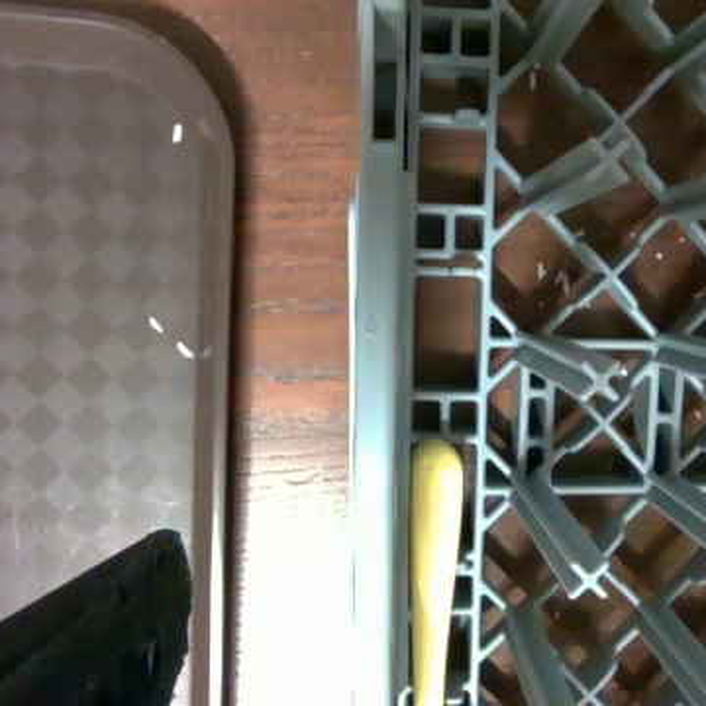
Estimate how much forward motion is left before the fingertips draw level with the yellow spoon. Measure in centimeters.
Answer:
approximately 11.4cm
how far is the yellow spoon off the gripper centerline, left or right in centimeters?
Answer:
left by 0.5cm
